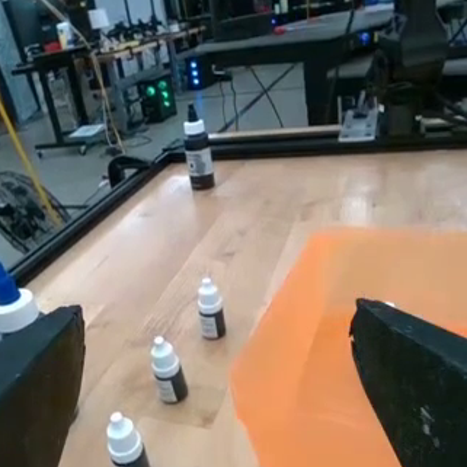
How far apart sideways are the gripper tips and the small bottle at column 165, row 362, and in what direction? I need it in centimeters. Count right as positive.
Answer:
-1.5
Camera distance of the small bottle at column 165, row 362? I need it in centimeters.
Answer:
29.9
